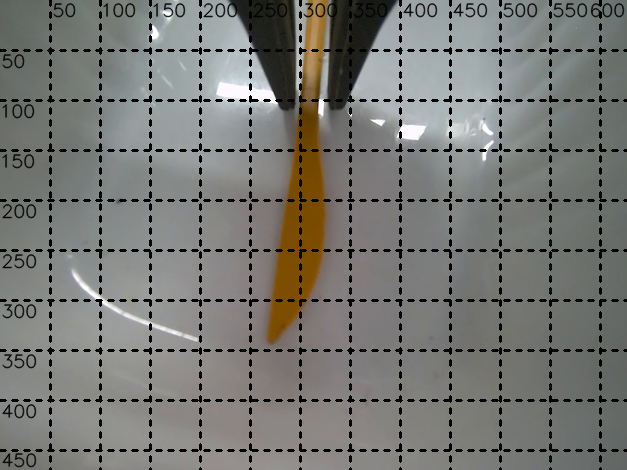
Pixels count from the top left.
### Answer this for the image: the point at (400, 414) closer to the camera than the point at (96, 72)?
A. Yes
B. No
A

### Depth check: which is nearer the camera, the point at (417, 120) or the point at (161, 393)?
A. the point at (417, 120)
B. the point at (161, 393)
B

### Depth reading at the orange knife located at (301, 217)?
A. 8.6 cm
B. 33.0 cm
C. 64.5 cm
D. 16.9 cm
A

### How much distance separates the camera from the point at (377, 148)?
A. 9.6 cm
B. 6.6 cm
A

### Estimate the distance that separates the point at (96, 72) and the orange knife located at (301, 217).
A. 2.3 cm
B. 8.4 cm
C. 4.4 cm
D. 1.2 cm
B

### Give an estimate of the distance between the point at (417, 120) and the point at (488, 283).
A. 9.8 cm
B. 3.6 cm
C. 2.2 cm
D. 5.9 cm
D

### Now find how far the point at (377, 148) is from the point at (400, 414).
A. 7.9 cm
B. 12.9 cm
A

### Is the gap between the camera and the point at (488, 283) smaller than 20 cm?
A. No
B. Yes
B

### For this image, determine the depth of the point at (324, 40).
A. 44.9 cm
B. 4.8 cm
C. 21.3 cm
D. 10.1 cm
D

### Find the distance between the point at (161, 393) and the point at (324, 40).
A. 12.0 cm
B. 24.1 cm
A

